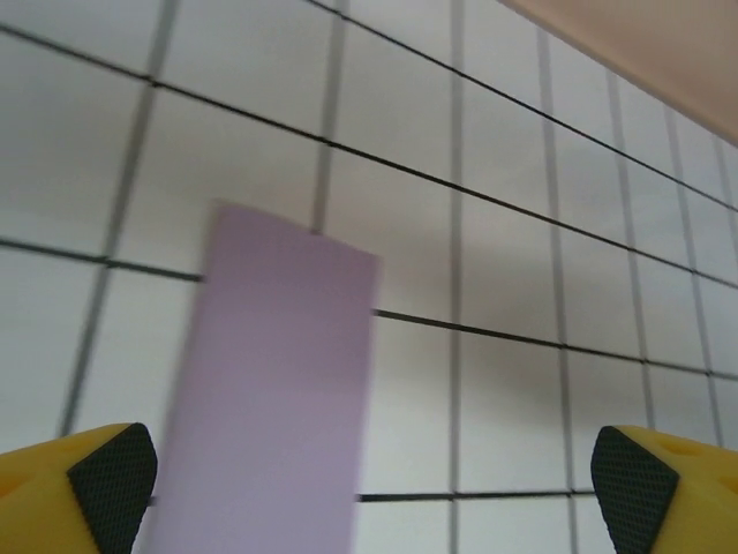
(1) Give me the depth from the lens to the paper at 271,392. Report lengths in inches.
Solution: 9.0 inches from the camera.
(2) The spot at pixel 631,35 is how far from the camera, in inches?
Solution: It's about 18.2 inches away.
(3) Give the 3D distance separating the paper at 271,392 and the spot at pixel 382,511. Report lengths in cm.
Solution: Roughly 8.8 centimeters.
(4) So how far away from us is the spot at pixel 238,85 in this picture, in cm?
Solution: It's roughly 25.9 centimeters from the lens.
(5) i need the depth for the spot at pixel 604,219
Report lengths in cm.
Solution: Its depth is about 40.1 centimeters.
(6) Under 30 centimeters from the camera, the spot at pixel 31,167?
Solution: yep
